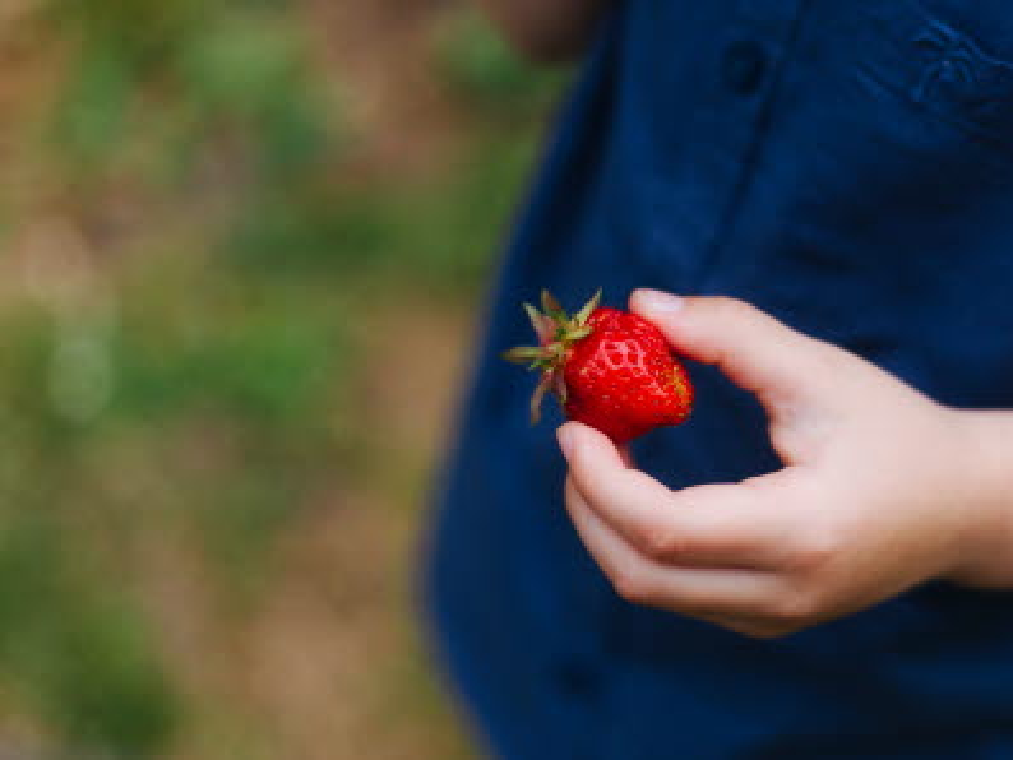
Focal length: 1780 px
Query: I want to know how far the strawberry at pixel (606, 368) is from the camera. Answer in cm. No need to be exact.
Result: Looks like 37 cm.
Query: how long is the strawberry at pixel (606, 368)
Answer in cm. No need to be exact.
Result: Somewhere around 4 cm.
